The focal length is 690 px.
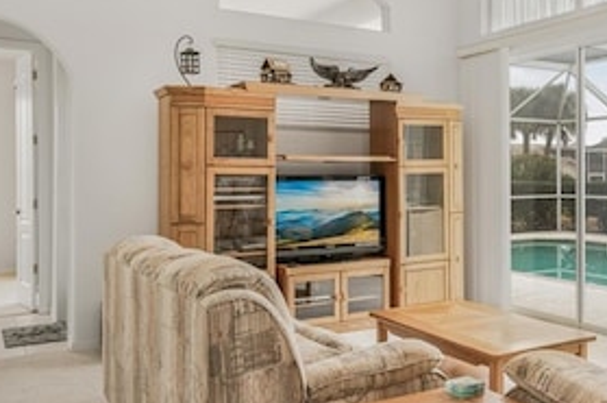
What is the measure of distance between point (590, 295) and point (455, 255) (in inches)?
59.9

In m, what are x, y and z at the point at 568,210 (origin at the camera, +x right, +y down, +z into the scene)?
(2.27, 0.08, 5.64)

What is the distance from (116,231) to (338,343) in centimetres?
265

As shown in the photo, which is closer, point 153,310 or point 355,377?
point 355,377

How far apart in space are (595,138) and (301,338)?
334 centimetres

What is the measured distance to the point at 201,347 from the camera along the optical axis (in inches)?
85.8

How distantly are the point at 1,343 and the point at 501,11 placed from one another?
470cm

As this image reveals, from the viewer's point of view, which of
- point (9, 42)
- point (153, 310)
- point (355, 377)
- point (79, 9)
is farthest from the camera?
point (9, 42)

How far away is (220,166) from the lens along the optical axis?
4988 millimetres

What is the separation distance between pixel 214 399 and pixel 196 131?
301cm

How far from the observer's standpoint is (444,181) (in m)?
5.72

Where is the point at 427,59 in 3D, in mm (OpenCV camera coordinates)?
(1132, -1288, 6171)

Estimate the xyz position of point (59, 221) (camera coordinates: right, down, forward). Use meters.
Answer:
(-1.71, 0.13, 5.61)

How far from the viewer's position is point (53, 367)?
15.9 ft

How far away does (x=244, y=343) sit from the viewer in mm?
2168

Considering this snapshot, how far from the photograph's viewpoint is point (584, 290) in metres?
5.14

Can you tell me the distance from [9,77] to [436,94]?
5.49m

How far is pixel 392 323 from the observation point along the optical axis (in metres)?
3.85

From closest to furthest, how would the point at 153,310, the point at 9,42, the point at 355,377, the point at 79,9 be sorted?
the point at 355,377, the point at 153,310, the point at 79,9, the point at 9,42

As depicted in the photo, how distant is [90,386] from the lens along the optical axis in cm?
438

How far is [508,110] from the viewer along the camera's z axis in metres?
5.70

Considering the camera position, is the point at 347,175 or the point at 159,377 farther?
the point at 347,175
